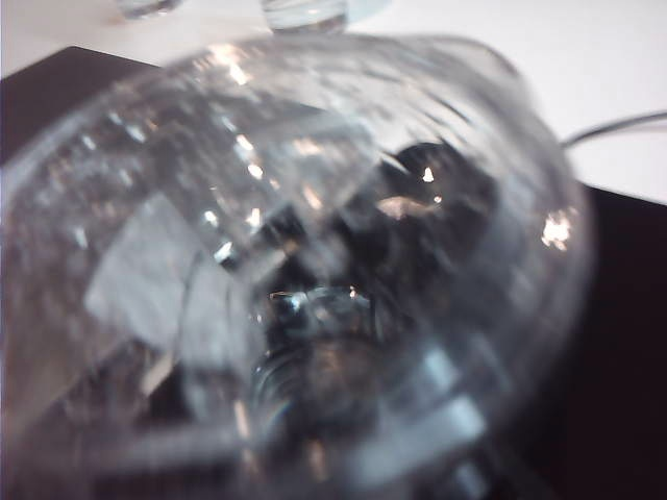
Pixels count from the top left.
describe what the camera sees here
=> A blurry close-up of a clear, shiny glass-like object over a dark surface, with a white area, a thin dark cable and other clear items behind it.
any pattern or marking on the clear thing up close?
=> It has scattered bright glints and streaky, blurry reflections across it.
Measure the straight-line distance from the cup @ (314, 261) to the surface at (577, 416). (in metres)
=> Roughly 0.109 m
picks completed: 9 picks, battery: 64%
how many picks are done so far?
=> 9 picks
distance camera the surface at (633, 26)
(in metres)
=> Roughly 0.302 m
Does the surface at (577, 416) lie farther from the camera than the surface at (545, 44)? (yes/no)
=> No
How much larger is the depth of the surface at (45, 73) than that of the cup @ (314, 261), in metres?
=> Roughly 0.174 m
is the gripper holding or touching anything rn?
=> I can't tell, since no gripper fingers are clearly visible, just a clear object very close to the camera.
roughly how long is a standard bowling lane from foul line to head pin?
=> About 18.3 m (60 ft)
